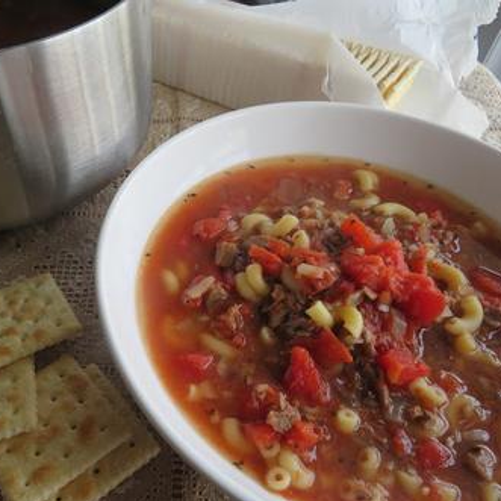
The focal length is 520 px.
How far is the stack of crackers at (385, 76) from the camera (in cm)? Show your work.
Edges: (348, 41), (393, 106)
Real size ≈ 5.5 cm
Size in the image = √((393 − 348)² + (106 − 41)²) = 79 px
Distance from the camera = focal length × real size / size in the image = 520 × 5.5 / 79 = 36.2 cm
